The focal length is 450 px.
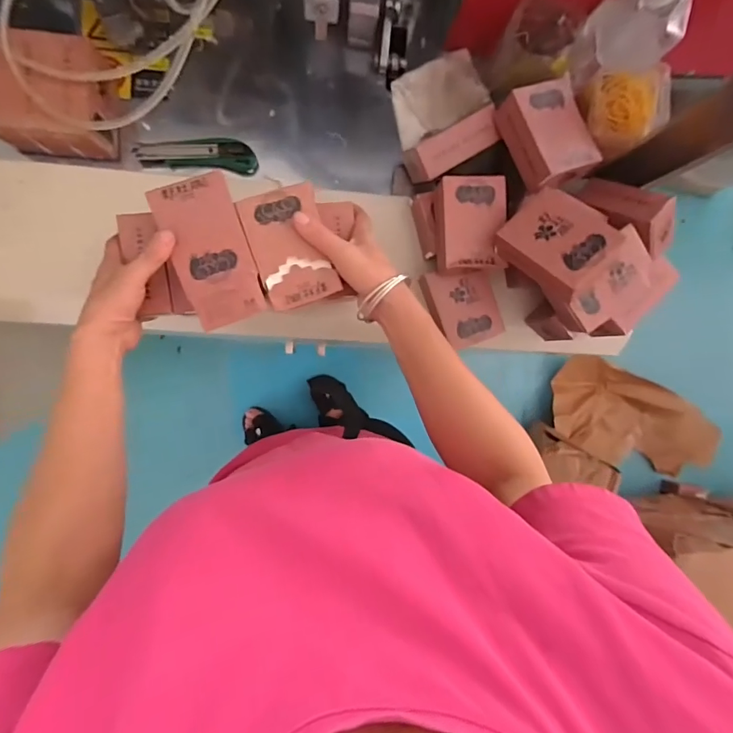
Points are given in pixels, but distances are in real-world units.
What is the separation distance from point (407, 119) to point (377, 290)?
0.992ft

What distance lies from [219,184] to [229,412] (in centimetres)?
113.3

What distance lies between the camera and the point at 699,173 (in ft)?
4.45

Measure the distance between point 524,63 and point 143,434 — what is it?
4.371 ft

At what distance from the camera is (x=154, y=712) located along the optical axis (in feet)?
0.58

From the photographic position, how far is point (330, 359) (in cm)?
146.0

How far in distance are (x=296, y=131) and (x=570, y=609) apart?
2.598 ft

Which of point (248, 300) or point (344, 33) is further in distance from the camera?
point (344, 33)

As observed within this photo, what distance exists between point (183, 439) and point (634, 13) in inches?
56.32

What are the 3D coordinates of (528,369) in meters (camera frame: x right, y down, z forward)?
(0.508, 0.010, 1.405)

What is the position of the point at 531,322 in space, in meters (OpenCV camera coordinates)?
(0.223, -0.059, 0.603)

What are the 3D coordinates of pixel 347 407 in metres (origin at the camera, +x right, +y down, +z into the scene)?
(-0.057, 0.124, 1.342)

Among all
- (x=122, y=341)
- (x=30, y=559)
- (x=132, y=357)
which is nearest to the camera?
(x=30, y=559)

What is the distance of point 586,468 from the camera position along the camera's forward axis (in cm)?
111.5

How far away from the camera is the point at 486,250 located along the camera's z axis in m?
0.52

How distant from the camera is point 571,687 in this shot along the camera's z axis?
0.18 meters

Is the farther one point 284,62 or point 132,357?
point 132,357

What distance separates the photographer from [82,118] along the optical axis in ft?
1.65

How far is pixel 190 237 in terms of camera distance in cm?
43.1

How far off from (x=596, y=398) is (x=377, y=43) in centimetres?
120.4

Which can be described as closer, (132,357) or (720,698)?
(720,698)

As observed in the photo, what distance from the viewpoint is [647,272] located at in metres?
0.50

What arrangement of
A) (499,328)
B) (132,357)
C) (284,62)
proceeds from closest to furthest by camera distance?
(499,328) → (284,62) → (132,357)
